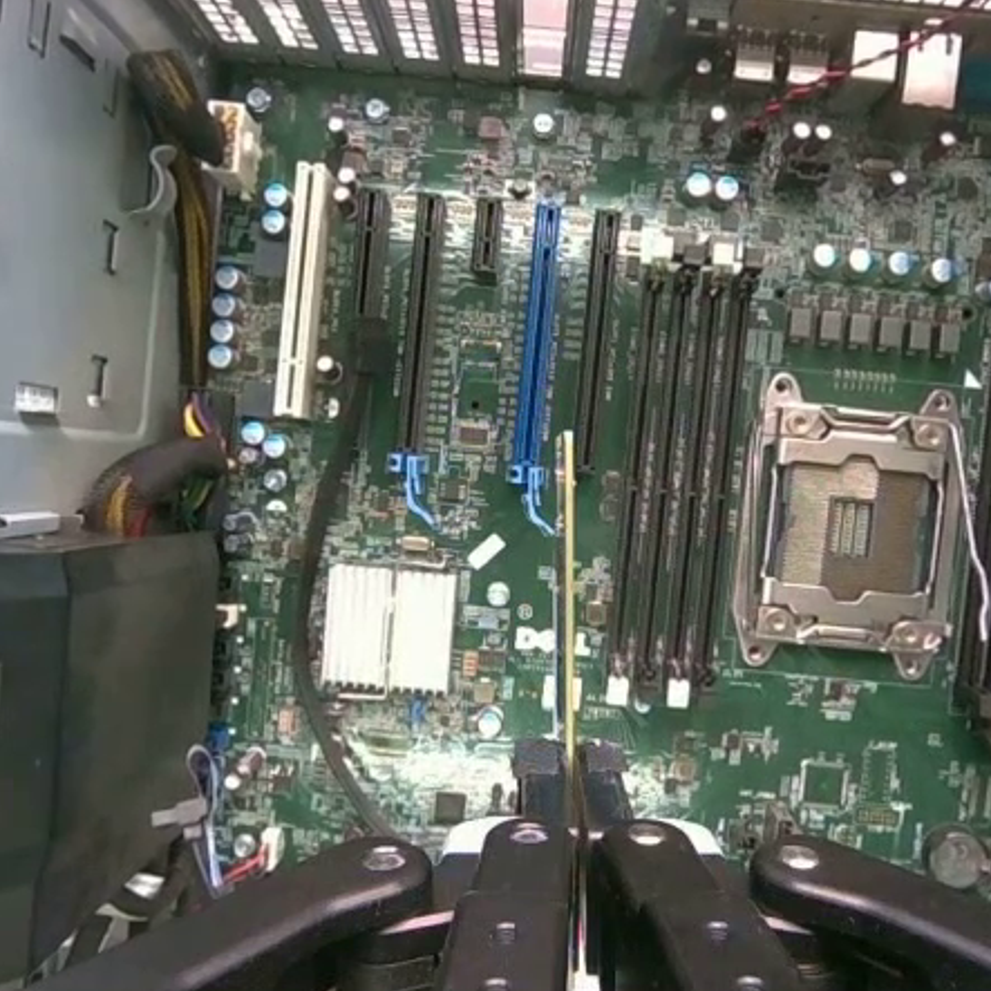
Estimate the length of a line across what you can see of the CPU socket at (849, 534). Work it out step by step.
Actual span ≈ 8.3 cm
Edges: (838, 647), (862, 411)
Apparent span = √((862 − 838)² + (647 − 411)²) = 237 px
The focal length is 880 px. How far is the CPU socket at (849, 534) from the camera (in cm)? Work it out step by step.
Depth = focal length × actual span ÷ apparent span = 880 × 8.3 ÷ 237 = 30.8 cm
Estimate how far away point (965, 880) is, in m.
0.311
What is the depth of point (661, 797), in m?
0.314
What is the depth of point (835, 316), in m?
0.305
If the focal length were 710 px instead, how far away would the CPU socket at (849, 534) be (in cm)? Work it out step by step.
Depth = focal length × actual span ÷ apparent span = 710 × 8.3 ÷ 237 = 24.9 cm
